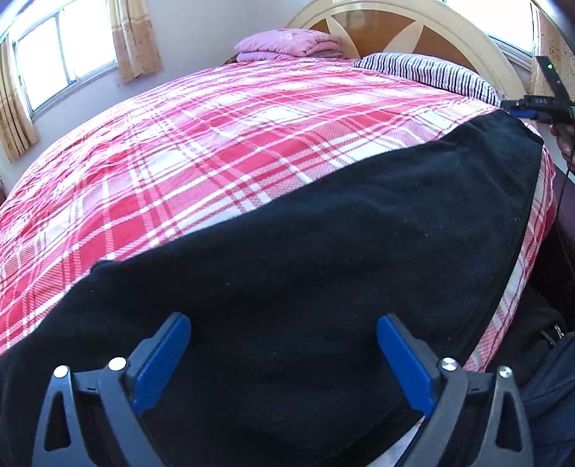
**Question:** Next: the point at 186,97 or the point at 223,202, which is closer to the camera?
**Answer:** the point at 223,202

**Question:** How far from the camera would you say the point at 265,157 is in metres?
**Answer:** 0.216 meters

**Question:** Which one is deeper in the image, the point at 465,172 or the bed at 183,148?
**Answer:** the bed at 183,148

